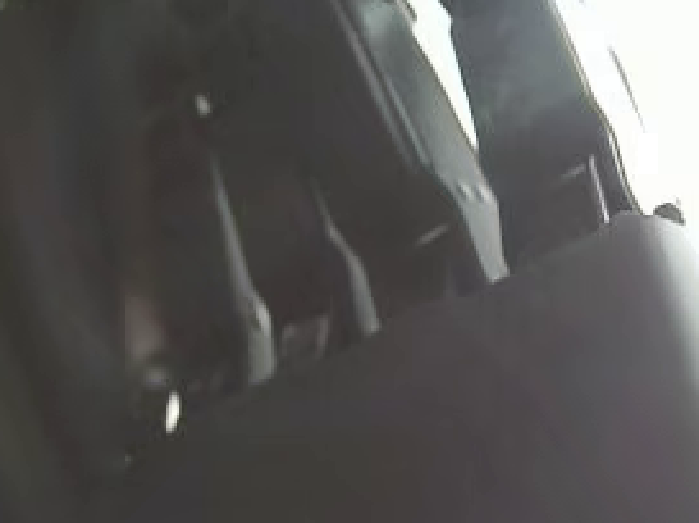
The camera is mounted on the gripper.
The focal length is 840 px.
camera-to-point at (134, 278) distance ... 81.7 centimetres.
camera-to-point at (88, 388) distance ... 84.0 centimetres.
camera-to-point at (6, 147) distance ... 76.2 centimetres.
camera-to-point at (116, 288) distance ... 81.6 centimetres.
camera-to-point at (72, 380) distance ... 83.5 centimetres.
